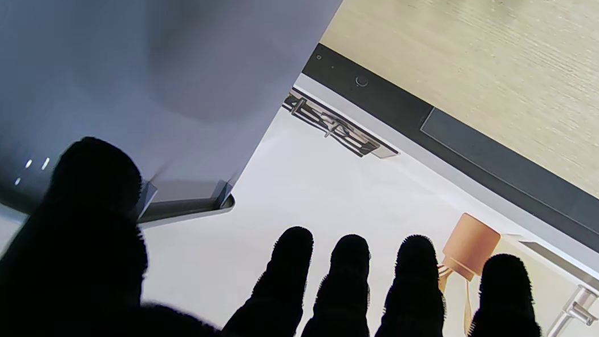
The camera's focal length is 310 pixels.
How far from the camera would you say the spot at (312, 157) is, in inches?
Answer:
Close to 22.9 inches.
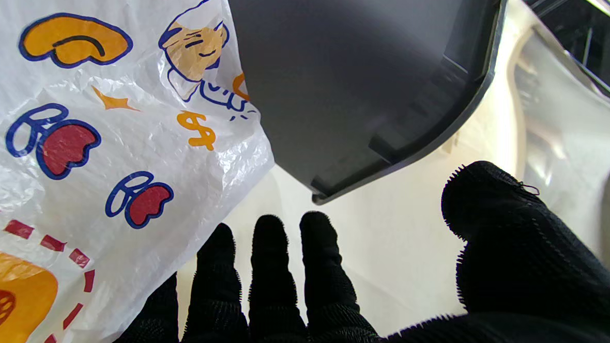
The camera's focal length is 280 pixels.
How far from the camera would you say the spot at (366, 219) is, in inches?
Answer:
Close to 21.1 inches.
